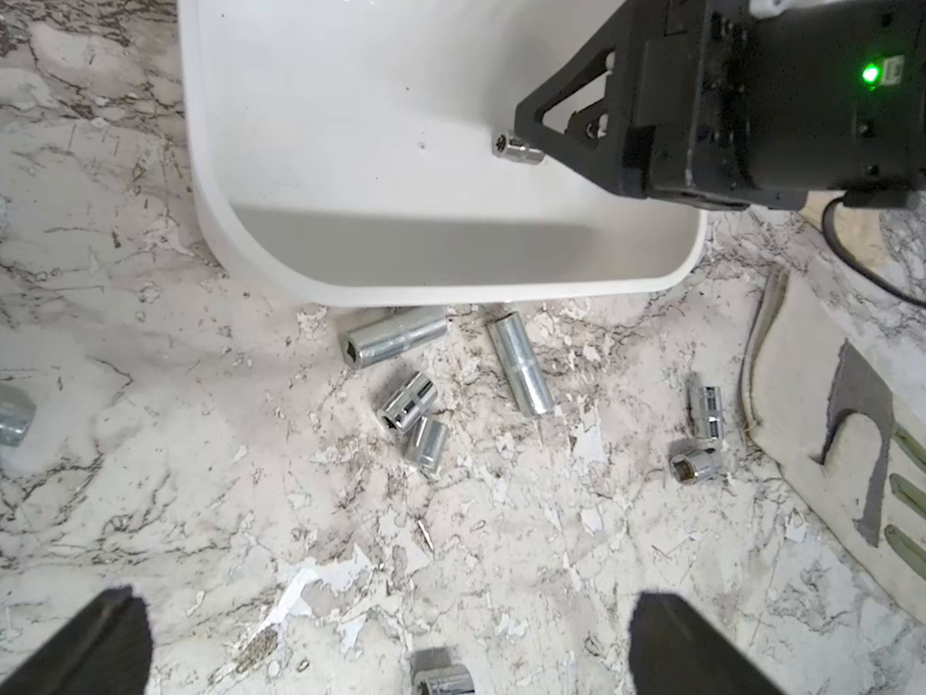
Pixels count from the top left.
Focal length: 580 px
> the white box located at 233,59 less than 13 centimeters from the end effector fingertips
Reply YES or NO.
NO
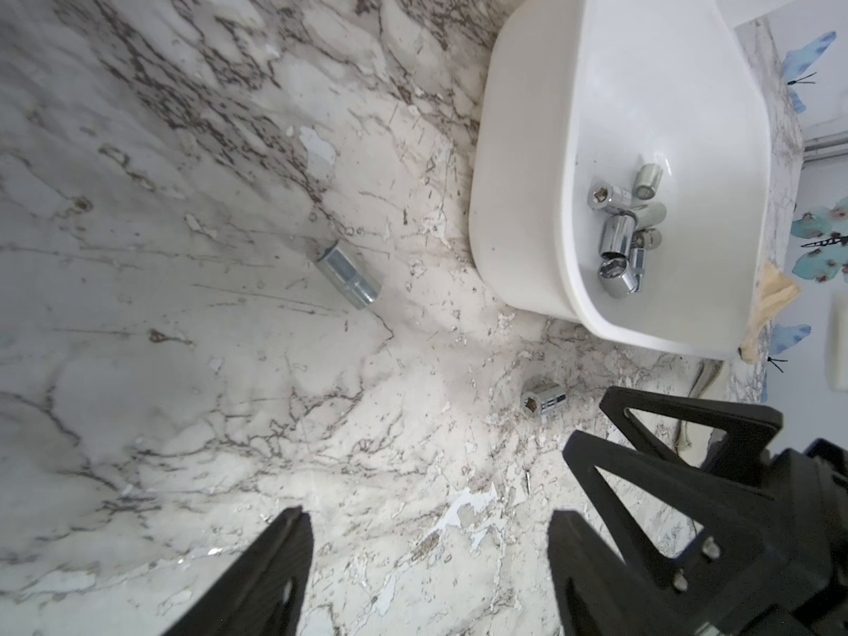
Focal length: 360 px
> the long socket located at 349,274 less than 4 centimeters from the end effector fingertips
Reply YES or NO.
NO
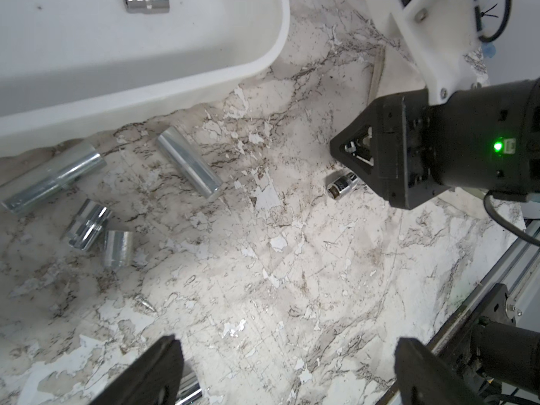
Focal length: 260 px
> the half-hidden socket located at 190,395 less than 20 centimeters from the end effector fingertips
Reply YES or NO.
YES
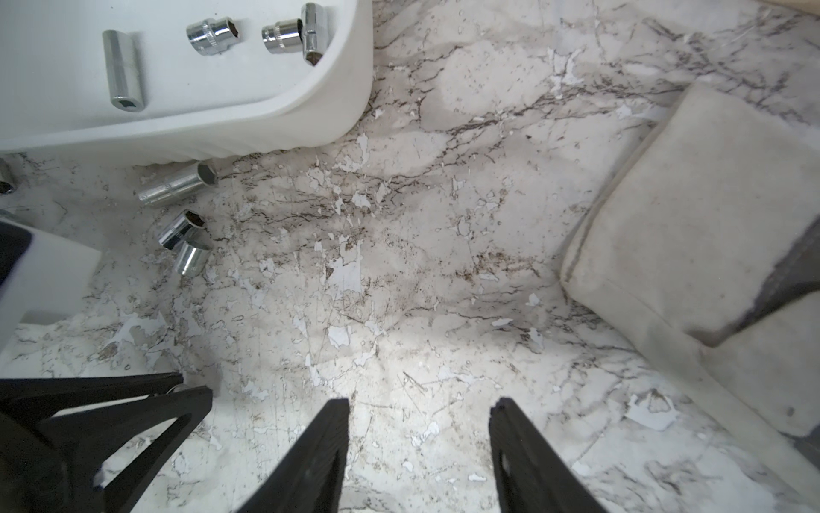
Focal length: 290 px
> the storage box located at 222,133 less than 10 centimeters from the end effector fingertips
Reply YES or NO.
NO
